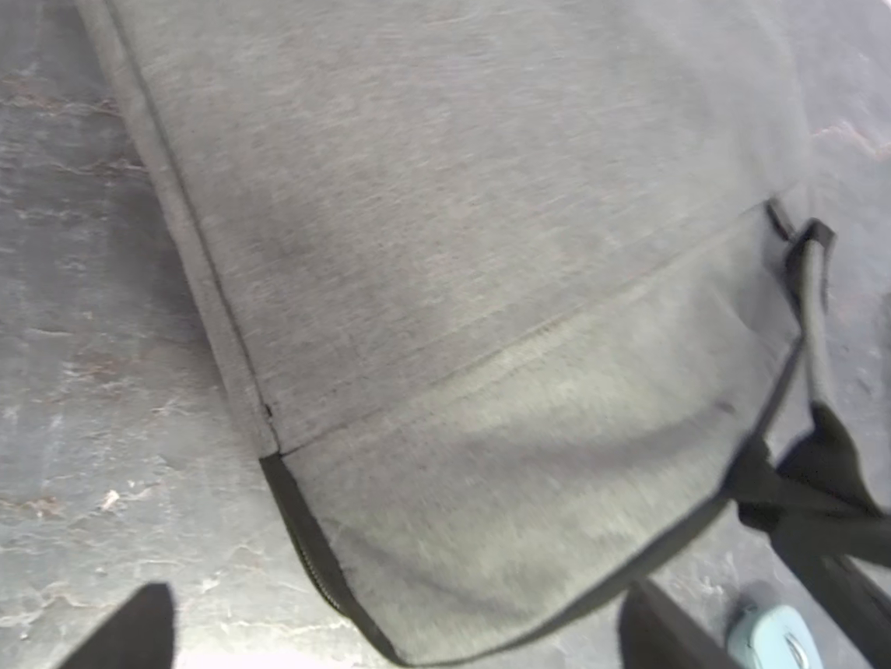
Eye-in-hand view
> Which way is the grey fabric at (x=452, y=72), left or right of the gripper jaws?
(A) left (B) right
(B)
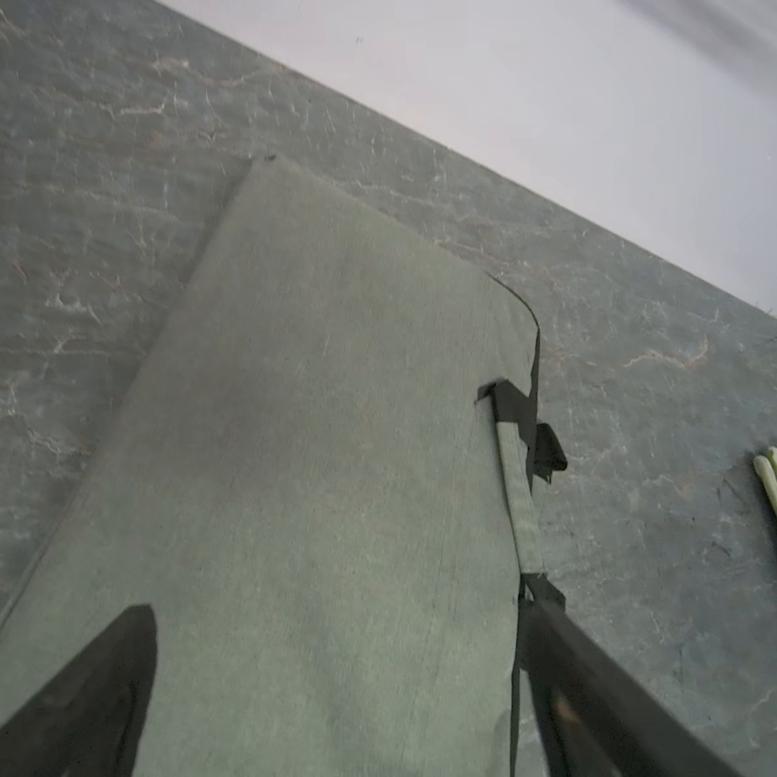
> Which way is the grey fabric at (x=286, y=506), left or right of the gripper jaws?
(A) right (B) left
(B)
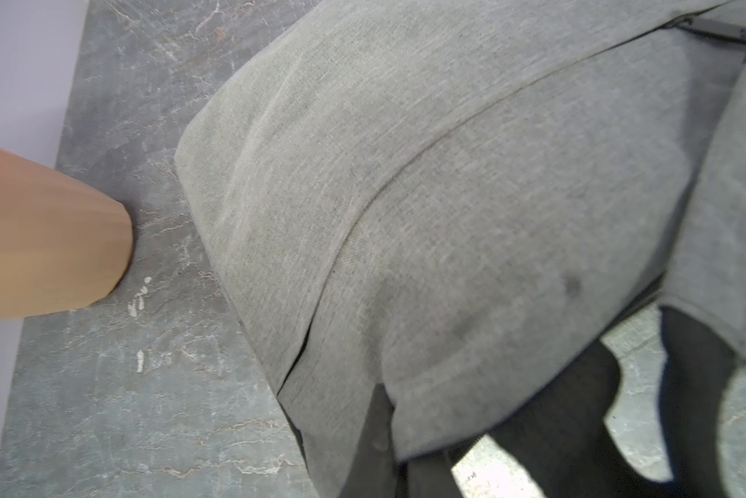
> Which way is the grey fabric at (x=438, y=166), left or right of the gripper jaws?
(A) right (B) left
(A)
